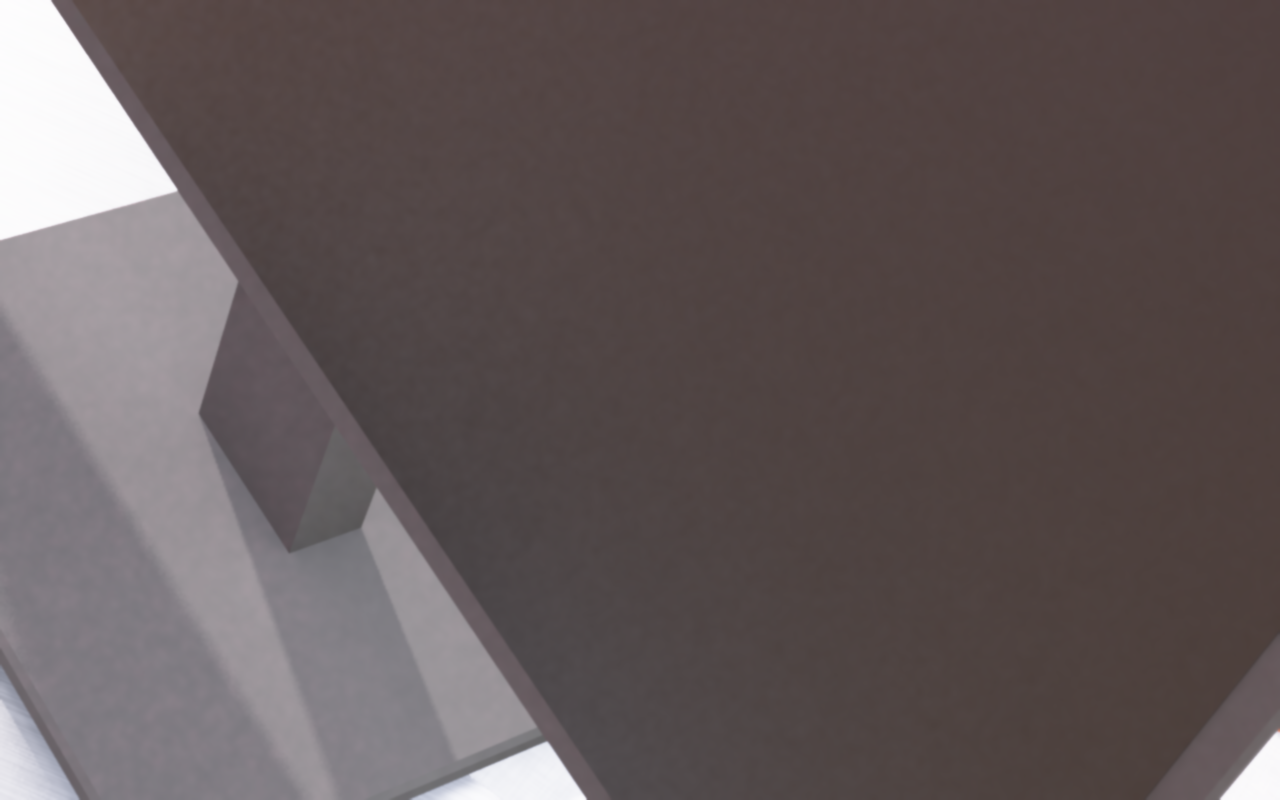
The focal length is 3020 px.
### ok so the point at (x=525, y=739) and the point at (x=871, y=46), which one is further away from the camera in this shot
point at (x=525, y=739)

### For this image, determine the depth of the point at (x=572, y=791). In inches, please. No need to be exact. Leave out the unit.
34

### Estimate the distance that separates the point at (x=140, y=650) and the point at (x=572, y=791). In inches, please. No need to be exact. Leave out the unit.
5

